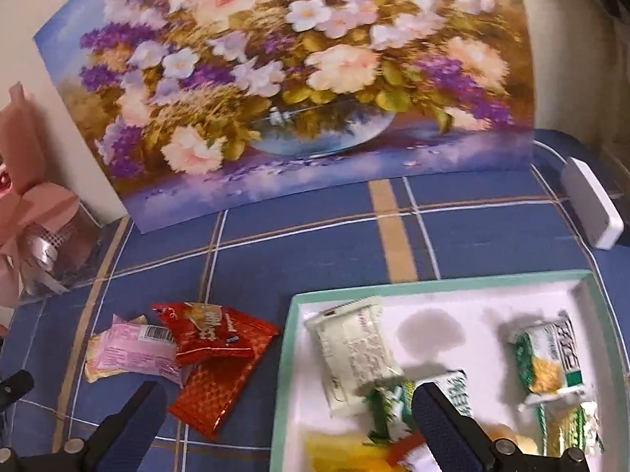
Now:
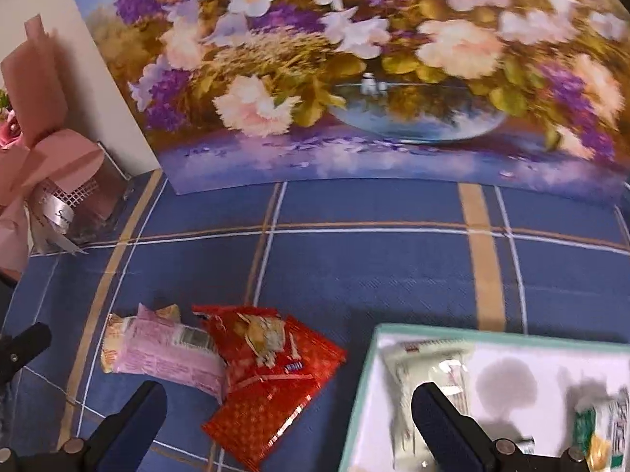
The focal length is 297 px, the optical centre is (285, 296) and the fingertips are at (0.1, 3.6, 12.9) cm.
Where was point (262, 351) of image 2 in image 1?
[203, 326]
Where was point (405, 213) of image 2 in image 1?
[322, 214]
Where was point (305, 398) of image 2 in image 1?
[247, 367]
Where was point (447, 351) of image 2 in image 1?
[359, 308]
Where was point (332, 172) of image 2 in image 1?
[261, 194]
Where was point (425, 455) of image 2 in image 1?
[357, 402]
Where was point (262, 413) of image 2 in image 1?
[213, 386]
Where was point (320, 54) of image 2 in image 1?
[235, 99]
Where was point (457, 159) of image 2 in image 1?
[362, 161]
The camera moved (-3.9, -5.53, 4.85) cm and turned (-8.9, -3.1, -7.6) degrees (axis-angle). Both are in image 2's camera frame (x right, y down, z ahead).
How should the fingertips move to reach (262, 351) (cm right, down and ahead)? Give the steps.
Same point in image 1: (203, 326)
Lens distortion: small
With the camera's turn undone = (203, 326) rotated by (8.9, 3.1, 7.6) degrees = (220, 270)
Disparity in y = 270 − 351 = -81 px
Pixels from centre = 270 − 296 = -26 px
Depth = (focal length × move down − pixels from centre × move ahead) ÷ disparity = (297 × (-5.53) − (-26) × 4.85) ÷ (-81) = (-1642.41 − (-126.1)) ÷ (-81) = -1516.31 ÷ (-81) = 18.7 cm
Right of the camera = (x − centre x) × depth ÷ focal length = (262 − 285) × 18.7 ÷ 297 = -1.4 cm
Down from the camera = (y − centre y) × depth ÷ focal length = (351 − 296) × 18.7 ÷ 297 = 3.5 cm
Offset = (right, down, depth) − fingertips = (-1.4, 3.5, 18.7) − (0.1, 3.6, 12.9) = (-1.5, -0.1, 5.8) cm
If I closed now, would that point be between the fingertips? no
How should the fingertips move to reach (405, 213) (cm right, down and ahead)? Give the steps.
Same point in image 1: (322, 214)
Lens distortion: too large to triangulate
Depth ≈ 25.5 cm
Right of the camera ≈ 11.2 cm
Down from the camera ≈ -7.7 cm
Offset = (right, down, depth) − fingertips = (11.2, -7.7, 25.5) − (0.1, 3.6, 12.9) = (11.1, -11.3, 12.6) cm
If I closed now, would that point be between the fingertips? no
